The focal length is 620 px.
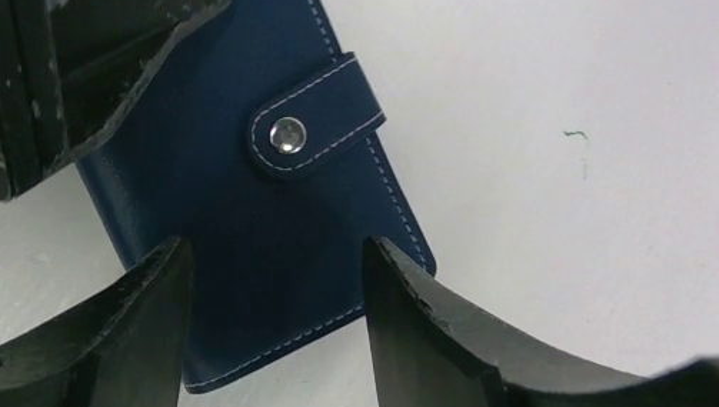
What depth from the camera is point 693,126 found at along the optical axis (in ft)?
0.79

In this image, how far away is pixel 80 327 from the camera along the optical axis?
8.6 centimetres

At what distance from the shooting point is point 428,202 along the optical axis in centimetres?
19.6

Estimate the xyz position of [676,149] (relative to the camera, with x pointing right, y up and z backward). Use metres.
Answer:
(0.113, 0.020, -0.237)

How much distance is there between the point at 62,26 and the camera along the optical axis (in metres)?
0.09

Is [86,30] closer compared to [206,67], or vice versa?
[86,30]

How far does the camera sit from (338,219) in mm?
160

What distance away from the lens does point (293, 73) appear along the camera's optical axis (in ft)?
0.52

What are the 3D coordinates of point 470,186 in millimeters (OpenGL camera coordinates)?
(35, 6, -202)

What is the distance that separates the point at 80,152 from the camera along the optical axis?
0.287ft

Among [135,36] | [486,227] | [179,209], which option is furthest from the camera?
[486,227]

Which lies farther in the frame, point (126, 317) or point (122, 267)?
point (122, 267)

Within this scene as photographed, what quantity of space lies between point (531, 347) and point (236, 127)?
0.09 meters

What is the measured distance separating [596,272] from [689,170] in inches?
2.18

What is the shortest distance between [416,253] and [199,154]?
0.207 feet

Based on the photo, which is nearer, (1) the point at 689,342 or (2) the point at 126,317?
(2) the point at 126,317

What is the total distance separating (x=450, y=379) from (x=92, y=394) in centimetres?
4.2

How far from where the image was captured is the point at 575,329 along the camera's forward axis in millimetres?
220

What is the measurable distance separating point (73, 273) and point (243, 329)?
4.7 cm

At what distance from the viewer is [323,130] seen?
156mm

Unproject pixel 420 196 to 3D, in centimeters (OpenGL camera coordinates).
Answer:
(1.8, 0.2, -19.5)

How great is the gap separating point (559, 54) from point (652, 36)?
0.04 metres

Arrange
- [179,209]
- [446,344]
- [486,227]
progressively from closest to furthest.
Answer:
[446,344] < [179,209] < [486,227]
